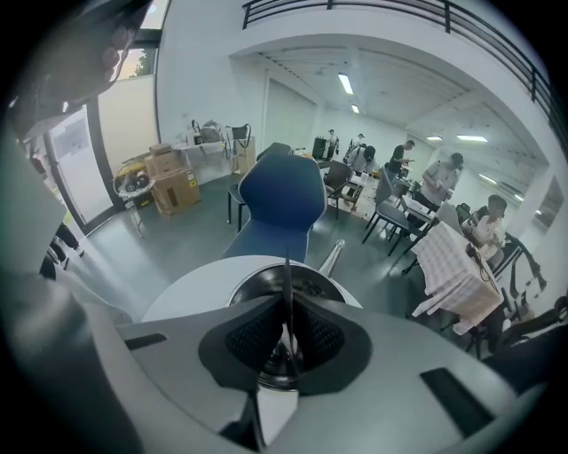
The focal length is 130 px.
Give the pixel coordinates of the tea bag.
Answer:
(286, 270)

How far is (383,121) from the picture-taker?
13.648 ft

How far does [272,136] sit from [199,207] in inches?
134.23

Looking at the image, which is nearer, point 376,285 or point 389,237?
point 376,285

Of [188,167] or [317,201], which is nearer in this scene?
[317,201]

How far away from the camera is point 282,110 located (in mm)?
3508

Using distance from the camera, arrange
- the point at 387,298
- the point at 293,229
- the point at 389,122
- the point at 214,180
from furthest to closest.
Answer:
the point at 389,122 > the point at 214,180 > the point at 387,298 > the point at 293,229

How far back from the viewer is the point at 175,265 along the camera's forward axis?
3.474ft

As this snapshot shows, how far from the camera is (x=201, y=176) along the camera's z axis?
2.245 m

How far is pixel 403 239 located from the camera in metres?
1.849

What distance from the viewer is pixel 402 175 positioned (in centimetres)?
373.4

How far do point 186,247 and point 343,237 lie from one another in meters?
1.861

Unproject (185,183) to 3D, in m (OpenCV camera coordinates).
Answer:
(-1.369, -0.639, 1.537)

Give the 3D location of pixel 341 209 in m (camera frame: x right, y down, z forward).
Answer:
(0.978, -0.368, 2.244)

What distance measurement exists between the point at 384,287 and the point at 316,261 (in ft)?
2.594

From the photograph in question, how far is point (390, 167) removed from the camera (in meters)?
2.831

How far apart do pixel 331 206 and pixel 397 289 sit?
161.5 centimetres

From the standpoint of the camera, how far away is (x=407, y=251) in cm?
147.9
